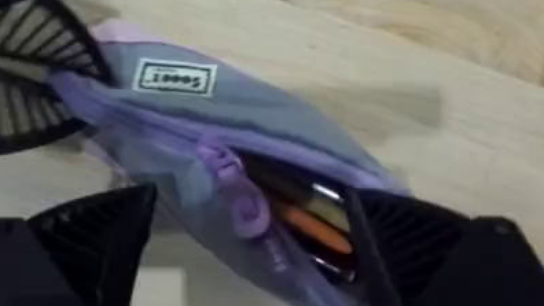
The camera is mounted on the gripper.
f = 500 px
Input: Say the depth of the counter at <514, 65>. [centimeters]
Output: Approx. 32.5 cm.
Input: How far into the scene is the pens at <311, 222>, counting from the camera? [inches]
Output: Approx. 8.7 in.
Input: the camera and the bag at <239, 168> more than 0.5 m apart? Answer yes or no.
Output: No.
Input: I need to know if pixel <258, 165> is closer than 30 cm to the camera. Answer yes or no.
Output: Yes.
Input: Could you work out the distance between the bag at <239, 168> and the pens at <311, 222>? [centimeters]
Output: Approx. 4.1 cm.
